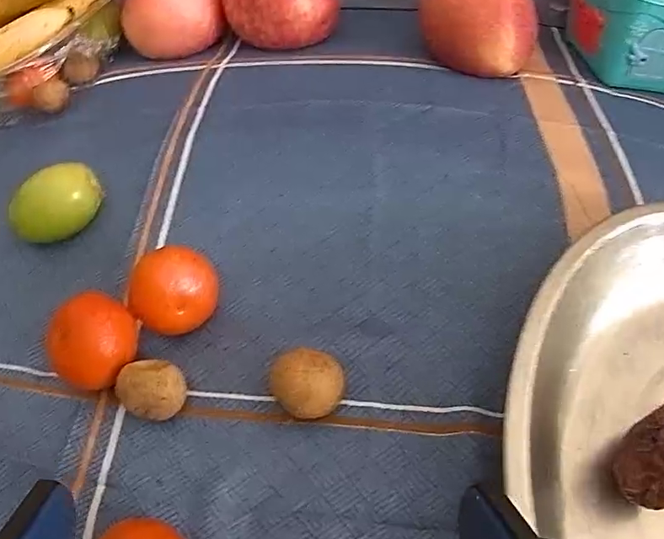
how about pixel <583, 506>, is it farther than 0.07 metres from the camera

yep

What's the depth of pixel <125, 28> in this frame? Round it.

32 centimetres

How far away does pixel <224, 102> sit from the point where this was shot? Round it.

30 centimetres

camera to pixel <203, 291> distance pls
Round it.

20 centimetres

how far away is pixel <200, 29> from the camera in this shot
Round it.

32 centimetres

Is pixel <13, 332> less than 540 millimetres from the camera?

yep

